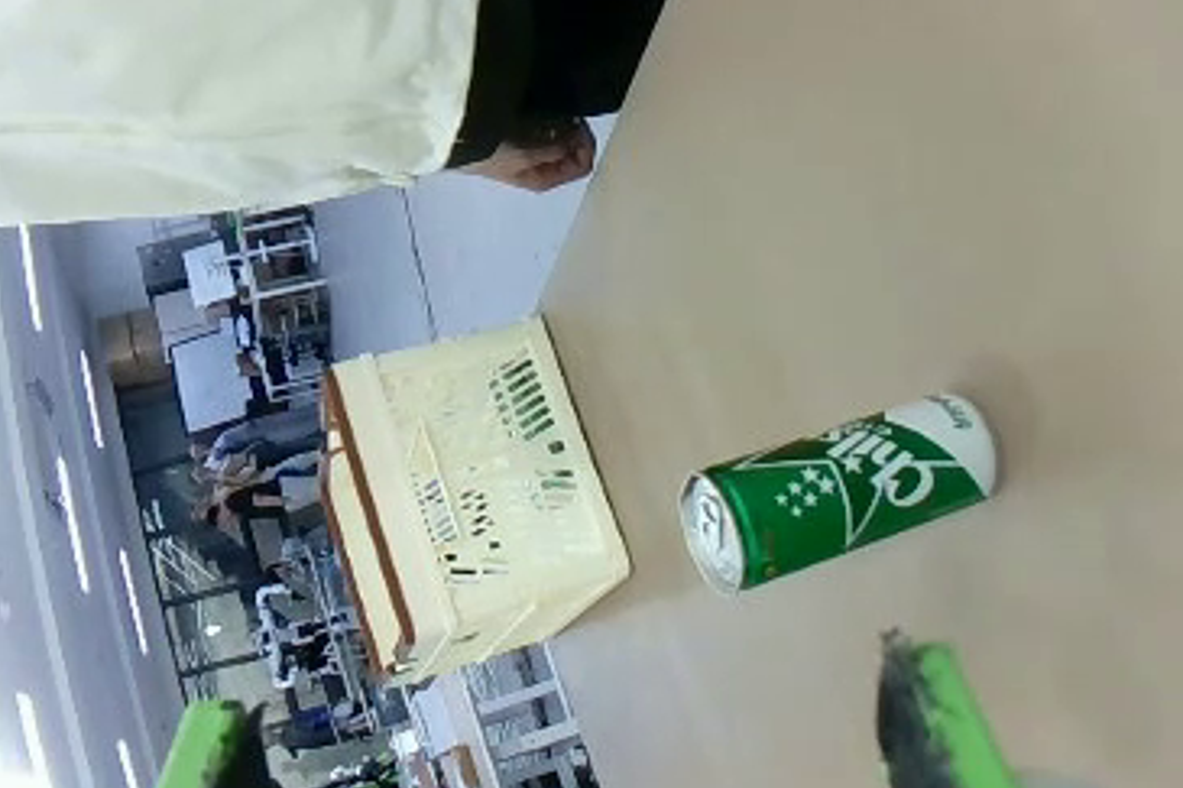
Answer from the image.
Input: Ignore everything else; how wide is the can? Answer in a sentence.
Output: To grasp the can, the gripper must open about 5.0 cm.
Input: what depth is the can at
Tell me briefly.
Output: The scene depth at the can is 46.2 cm.
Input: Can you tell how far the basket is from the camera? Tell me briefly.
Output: The depth of the basket is 98.1 cm.
